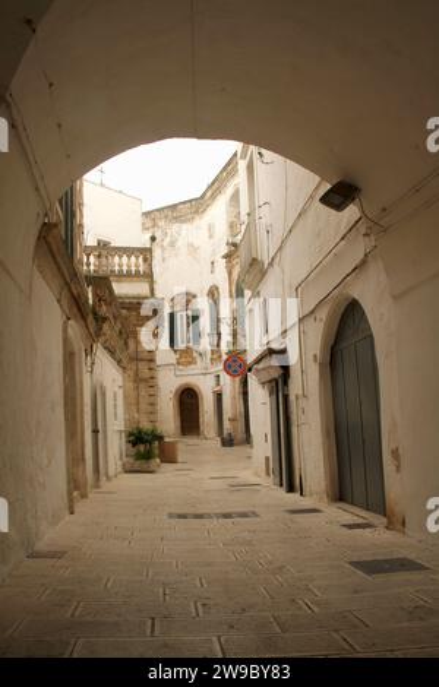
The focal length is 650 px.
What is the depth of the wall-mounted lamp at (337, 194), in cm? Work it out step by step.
Endpoints: (353, 183), (328, 208)
Real size ≈ 35.0 cm
Apparent size = √((353 − 328)² + (208 − 183)²) = 35 px
Distance from the camera = focal length × real size / apparent size = 650 × 35.0 / 35 = 650.0 cm
